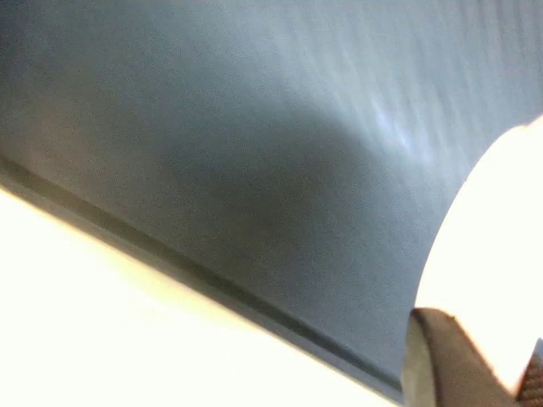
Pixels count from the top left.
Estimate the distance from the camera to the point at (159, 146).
~0.234 meters

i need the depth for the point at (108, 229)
~0.237 meters

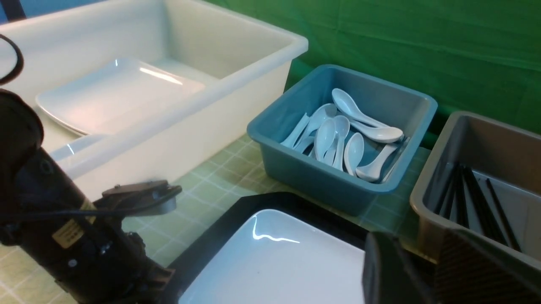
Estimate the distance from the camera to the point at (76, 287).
~0.299 meters

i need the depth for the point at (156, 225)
~0.522 meters

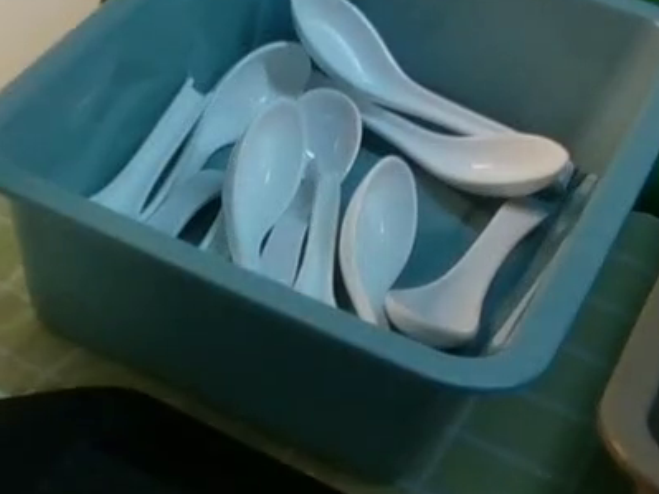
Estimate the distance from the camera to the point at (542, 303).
~0.538 meters

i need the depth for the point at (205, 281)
~0.515 meters

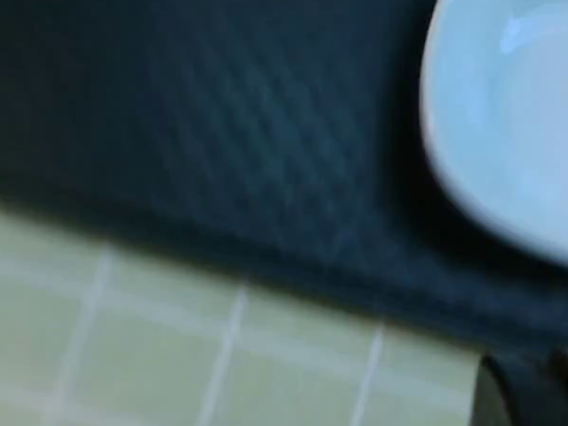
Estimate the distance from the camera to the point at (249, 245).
~0.299 meters

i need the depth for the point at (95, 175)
~0.299 meters

